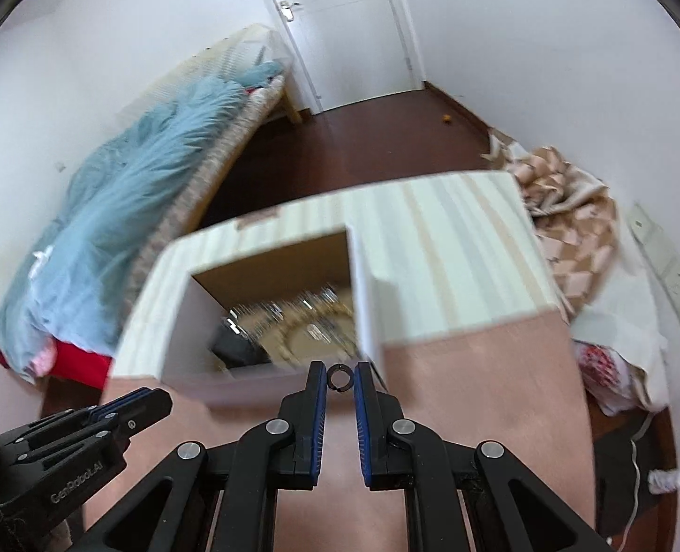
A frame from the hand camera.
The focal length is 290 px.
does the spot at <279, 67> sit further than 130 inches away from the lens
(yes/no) no
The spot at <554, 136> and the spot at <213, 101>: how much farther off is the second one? 9.9 inches
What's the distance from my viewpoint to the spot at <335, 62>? 69.5 inches
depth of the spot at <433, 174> 44.2 inches
